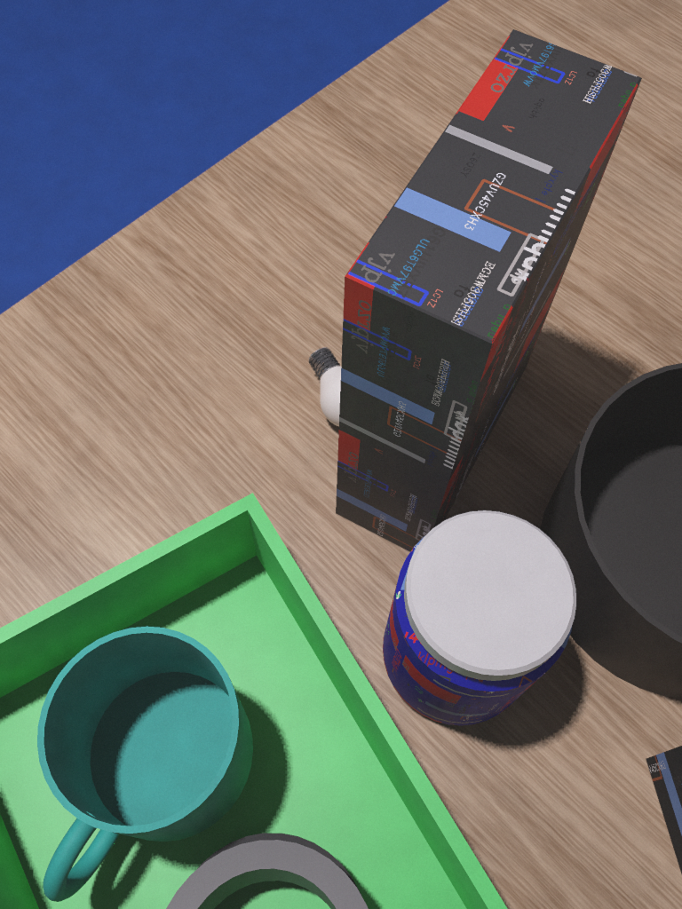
(1) From the viewpoint of this shot, is the mug at pixel (139, 746) under 100 cm away?
Solution: Yes.
(2) What's the range from the camera to the box at pixel (467, 280)?
Solution: Around 32.8 cm.
(3) Find the distance between the spot at pixel (96, 432) and the camera.
Solution: Around 56.4 cm.
(4) How far off is the jar at pixel (477, 616) from the box at pixel (467, 280)?
Solution: Around 15.1 cm.
